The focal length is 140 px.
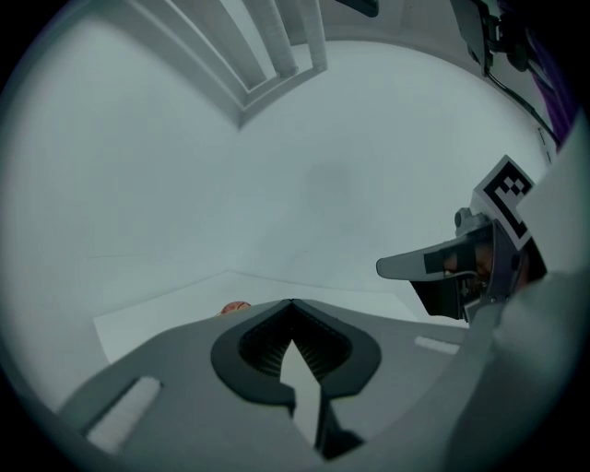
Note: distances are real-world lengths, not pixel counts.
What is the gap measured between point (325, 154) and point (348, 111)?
11.38 inches

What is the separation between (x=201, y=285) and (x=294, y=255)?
42.0cm

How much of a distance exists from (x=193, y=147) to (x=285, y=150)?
0.41m

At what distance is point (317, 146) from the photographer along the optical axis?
57.7cm

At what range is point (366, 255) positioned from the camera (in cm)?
54.3

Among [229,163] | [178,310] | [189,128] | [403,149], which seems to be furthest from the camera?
[229,163]

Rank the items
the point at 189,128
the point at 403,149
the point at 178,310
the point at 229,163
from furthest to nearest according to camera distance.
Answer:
the point at 229,163 → the point at 403,149 → the point at 189,128 → the point at 178,310

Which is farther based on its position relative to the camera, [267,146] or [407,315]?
[267,146]

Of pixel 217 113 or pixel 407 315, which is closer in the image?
pixel 407 315

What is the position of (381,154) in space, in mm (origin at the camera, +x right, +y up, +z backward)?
(383, 355, -509)

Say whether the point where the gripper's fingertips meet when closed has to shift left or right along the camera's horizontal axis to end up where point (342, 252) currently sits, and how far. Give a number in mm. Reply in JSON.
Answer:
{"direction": "right", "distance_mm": 194}

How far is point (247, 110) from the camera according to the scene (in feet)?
2.18

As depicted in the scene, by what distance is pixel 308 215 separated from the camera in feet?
1.96

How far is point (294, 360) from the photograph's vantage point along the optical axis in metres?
0.22

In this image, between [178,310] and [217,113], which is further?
[217,113]

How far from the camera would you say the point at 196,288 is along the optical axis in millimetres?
463

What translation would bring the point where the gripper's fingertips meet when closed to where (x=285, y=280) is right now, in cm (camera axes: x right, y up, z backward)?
(-5.1, -16.2, -51.3)

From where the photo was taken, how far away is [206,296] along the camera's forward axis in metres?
0.42

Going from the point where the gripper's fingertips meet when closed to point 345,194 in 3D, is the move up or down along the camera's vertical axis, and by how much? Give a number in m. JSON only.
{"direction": "up", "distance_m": 0.220}

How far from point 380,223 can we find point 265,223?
0.51 meters

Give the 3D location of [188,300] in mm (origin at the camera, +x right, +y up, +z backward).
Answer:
(-348, -220, -366)

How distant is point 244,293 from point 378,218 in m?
0.61

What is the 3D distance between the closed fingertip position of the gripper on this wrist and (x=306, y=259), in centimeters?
49.6

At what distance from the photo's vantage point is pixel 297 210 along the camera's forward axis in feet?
1.99

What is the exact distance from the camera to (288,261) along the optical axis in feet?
2.03

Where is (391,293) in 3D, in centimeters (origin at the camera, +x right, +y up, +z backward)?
(42.0, -25.9, -50.7)

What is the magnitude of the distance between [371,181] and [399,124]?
0.36m
